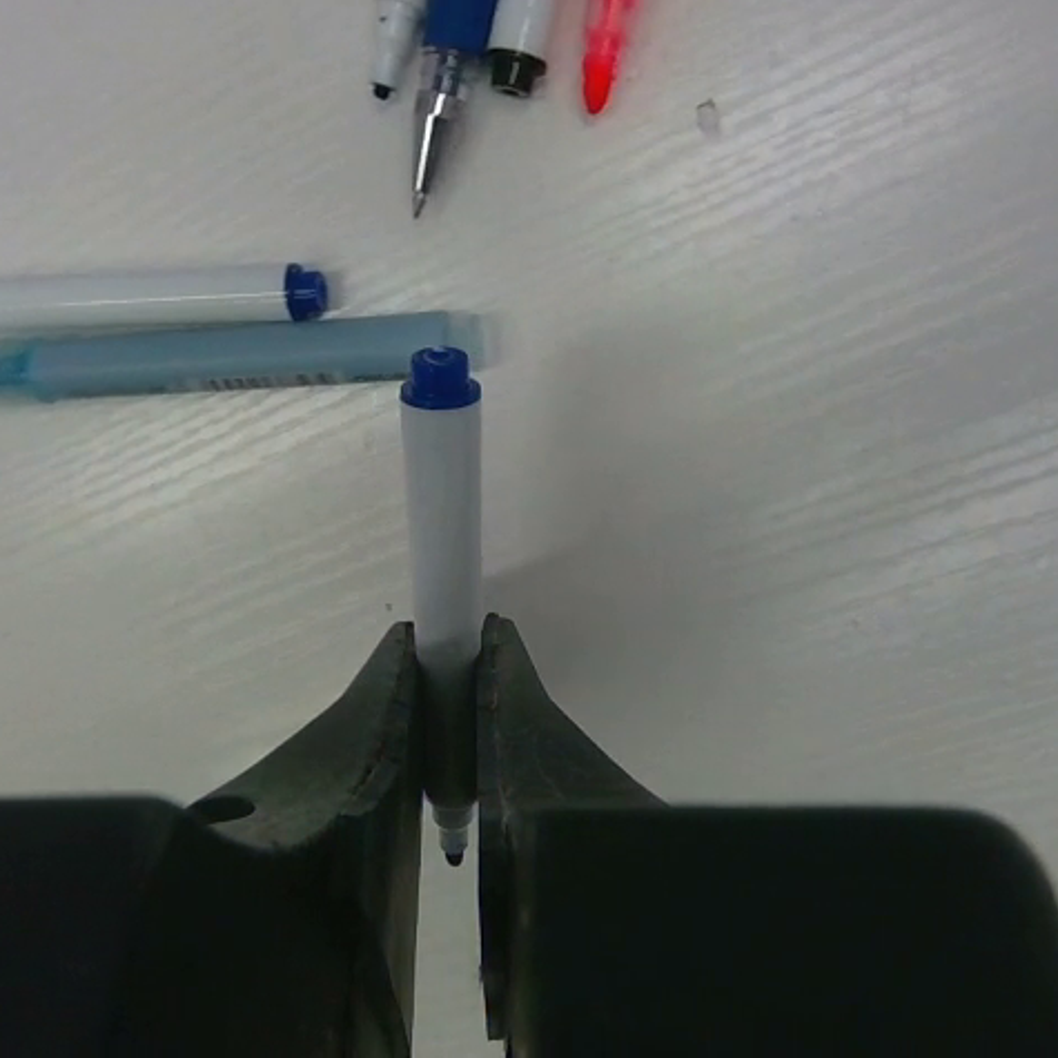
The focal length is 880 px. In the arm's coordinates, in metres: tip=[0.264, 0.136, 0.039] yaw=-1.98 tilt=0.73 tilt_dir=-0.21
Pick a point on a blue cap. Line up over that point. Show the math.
Blue cap: at (442, 388)
Where the gripper would land: (456, 643)
Gap right in the picture ~ 0.007 m
Gap up in the picture ~ 0.042 m
Picture right, in the arm's axes = (cos(yaw), sin(yaw)) = (cos(-1.98), sin(-1.98)) = (-0.398, -0.917)
Picture up, in the arm's axes = (-sin(yaw), cos(yaw)) = (0.917, -0.398)
Move = gap right * picture right + gap up * picture up = 0.007 * (-0.398, -0.917) + 0.042 * (0.917, -0.398) = (0.036, -0.023) m
Target = tip + move = (0.264, 0.136) + (0.036, -0.023) = (0.300, 0.113) m
Distance to move = sqrt(0.036**2 + (-0.023)**2) = 0.043 m
Lined up already (within 0.02 m)? 0.043 >= 0.02, so no
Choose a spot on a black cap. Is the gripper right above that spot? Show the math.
Black cap: at (515, 67)
Where the gripper would land: (456, 643)
Gap right in the picture ~ 0.010 m
Gap up in the picture ~ 0.093 m
Picture right, in the arm's axes = (cos(yaw), sin(yaw)) = (cos(-1.98), sin(-1.98)) = (-0.398, -0.917)
Picture up, in the arm's axes = (-sin(yaw), cos(yaw)) = (0.917, -0.398)
Move = gap right * picture right + gap up * picture up = 0.010 * (-0.398, -0.917) + 0.093 * (0.917, -0.398) = (0.081, -0.046) m
Target = tip + move = (0.264, 0.136) + (0.081, -0.046) = (0.345, 0.090) m
Distance to move = sqrt(0.081**2 + (-0.046)**2) = 0.093 m
Lined up (within 0.02 m)? 0.093 >= 0.02, so no
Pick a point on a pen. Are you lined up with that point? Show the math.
Pen: at (446, 65)
Where the gripper would land: (456, 643)
Gap right in the picture ~ -0.001 m
Gap up in the picture ~ 0.093 m
Picture right, in the arm's axes = (cos(yaw), sin(yaw)) = (cos(-1.98), sin(-1.98)) = (-0.398, -0.917)
Picture up, in the arm's axes = (-sin(yaw), cos(yaw)) = (0.917, -0.398)
Move = gap right * picture right + gap up * picture up = -0.001 * (-0.398, -0.917) + 0.093 * (0.917, -0.398) = (0.086, -0.036) m
Target = tip + move = (0.264, 0.136) + (0.086, -0.036) = (0.350, 0.100) m
Distance to move = sqrt(0.086**2 + (-0.036)**2) = 0.093 m
Lined up (within 0.02 m)? 0.093 >= 0.02, so no
